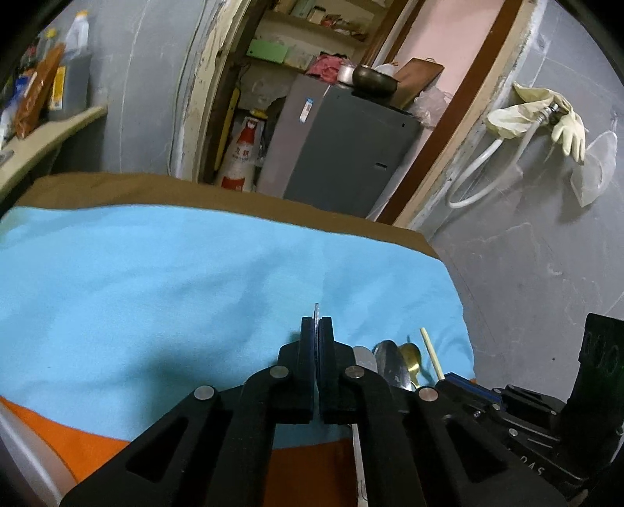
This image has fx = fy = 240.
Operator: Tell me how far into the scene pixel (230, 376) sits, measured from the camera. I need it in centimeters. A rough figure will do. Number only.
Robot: 11
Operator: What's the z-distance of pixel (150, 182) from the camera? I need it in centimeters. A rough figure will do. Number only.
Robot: 16
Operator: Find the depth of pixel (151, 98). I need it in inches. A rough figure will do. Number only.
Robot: 13
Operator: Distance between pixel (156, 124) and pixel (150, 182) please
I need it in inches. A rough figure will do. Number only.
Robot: 15
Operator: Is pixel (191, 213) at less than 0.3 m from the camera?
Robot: yes
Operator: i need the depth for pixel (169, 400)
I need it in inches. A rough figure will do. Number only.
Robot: 3
